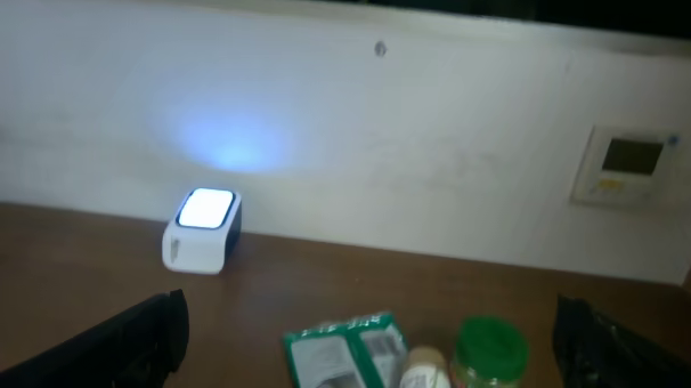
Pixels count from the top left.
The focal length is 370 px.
Distance, please: fingertips to the small jar near <493, 349>. Tell me briefly.
Around 30.5 centimeters to the small jar near <493, 349>.

